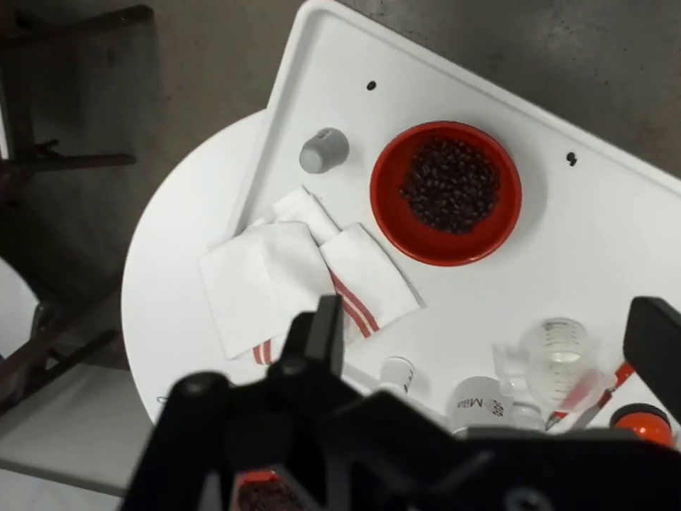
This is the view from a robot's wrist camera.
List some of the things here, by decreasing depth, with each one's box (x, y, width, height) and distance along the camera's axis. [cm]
small white cup: [378, 356, 37, 39]; 73.0 cm
clear plastic measuring cup: [494, 318, 120, 94]; 67.6 cm
small white cup: [446, 376, 68, 58]; 66.1 cm
white striped towel: [201, 187, 219, 196]; 64.4 cm
orange bottle: [610, 403, 64, 44]; 63.8 cm
red bowl: [370, 121, 151, 145]; 60.4 cm
black bean: [399, 138, 101, 97]; 59.4 cm

